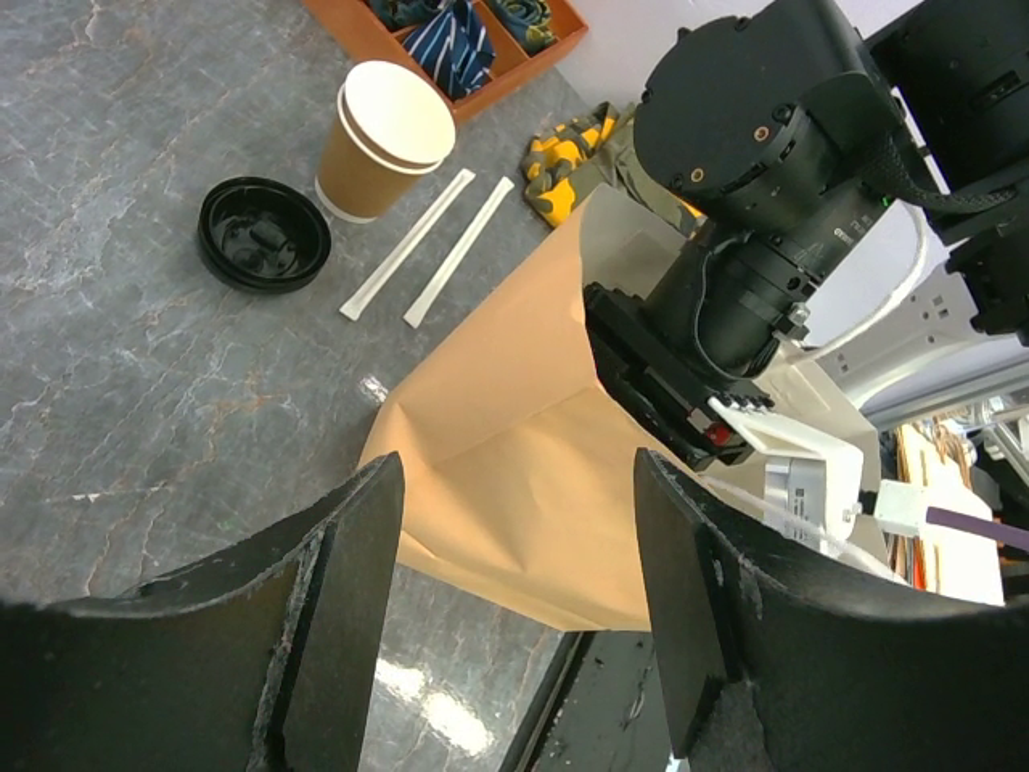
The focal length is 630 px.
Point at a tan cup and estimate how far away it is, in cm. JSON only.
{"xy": [391, 135], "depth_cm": 45.2}
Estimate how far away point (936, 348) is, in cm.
46.1
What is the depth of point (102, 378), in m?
0.380
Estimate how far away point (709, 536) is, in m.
0.095
